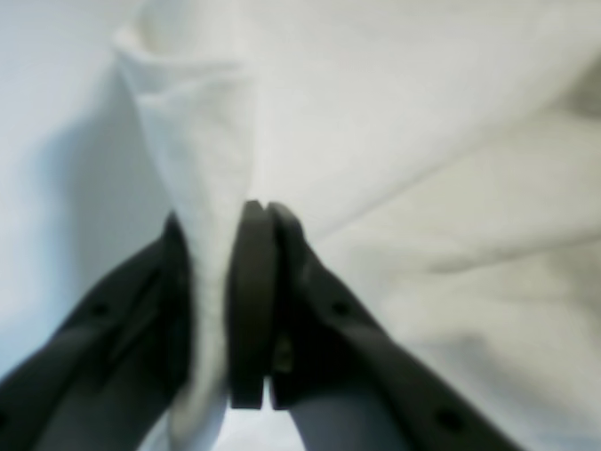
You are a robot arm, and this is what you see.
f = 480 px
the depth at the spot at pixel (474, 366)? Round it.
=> About 18 centimeters.
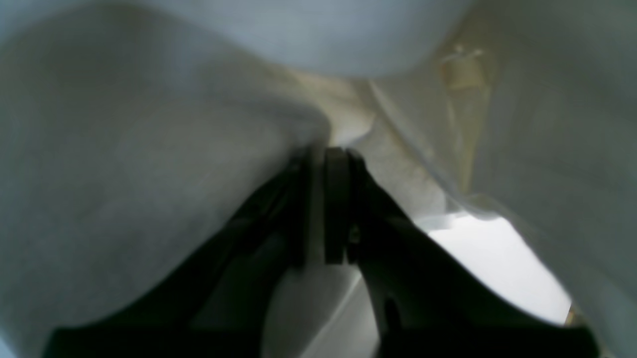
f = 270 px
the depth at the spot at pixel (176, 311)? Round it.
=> About 5 centimeters.
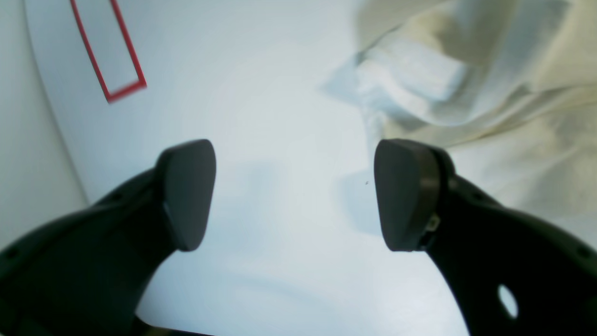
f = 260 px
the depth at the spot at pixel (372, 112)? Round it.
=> About 21 centimeters.
